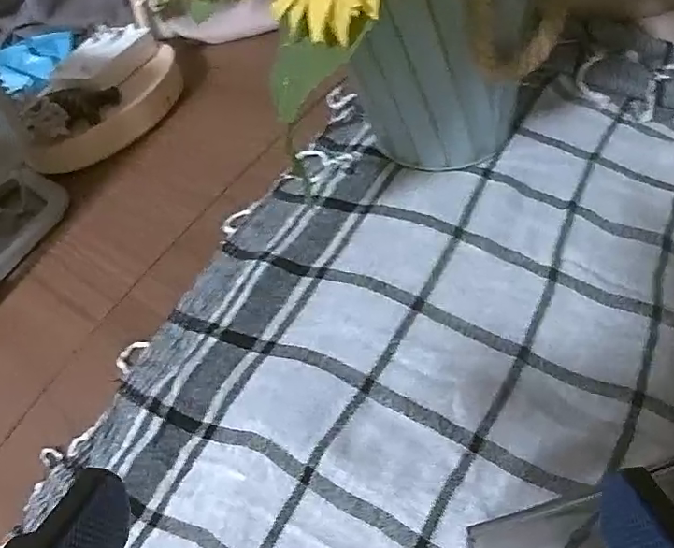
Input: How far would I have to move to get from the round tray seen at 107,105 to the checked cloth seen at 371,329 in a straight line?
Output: 334 millimetres
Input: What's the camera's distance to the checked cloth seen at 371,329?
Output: 295 millimetres
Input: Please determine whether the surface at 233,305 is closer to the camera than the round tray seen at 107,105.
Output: yes
